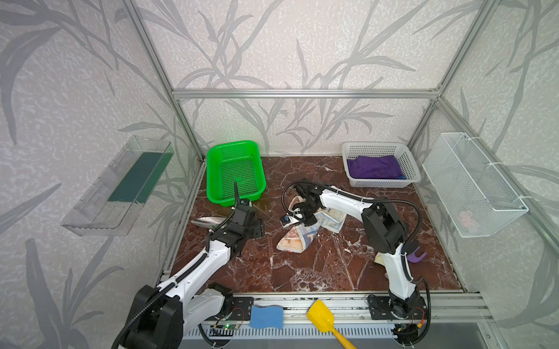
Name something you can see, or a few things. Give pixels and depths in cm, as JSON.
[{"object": "purple towel", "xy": [385, 166], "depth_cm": 115.2}, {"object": "white plastic basket", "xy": [400, 150], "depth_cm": 117.1}, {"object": "yellow plastic shovel", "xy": [320, 315], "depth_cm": 72.9}, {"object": "blue sponge", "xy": [262, 315], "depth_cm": 71.3}]
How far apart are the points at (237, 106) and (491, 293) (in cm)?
125.3
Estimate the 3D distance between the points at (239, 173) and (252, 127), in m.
0.255
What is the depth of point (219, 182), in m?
1.112
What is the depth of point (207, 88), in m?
0.964
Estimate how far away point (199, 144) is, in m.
1.200
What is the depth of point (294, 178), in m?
1.145
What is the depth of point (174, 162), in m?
1.027
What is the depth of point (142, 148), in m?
0.802
